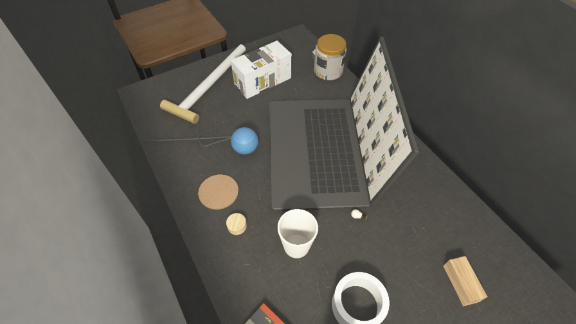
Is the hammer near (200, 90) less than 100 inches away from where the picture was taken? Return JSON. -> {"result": true}
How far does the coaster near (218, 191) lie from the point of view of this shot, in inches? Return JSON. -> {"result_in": 33.5}
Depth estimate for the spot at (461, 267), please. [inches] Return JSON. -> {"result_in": 28.1}
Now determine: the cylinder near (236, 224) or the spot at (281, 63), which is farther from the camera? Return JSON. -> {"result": "spot at (281, 63)"}
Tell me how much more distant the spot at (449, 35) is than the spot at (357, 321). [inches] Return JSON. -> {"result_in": 15.2}
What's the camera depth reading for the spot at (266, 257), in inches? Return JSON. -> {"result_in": 30.1}
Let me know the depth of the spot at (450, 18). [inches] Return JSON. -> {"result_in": 39.6}
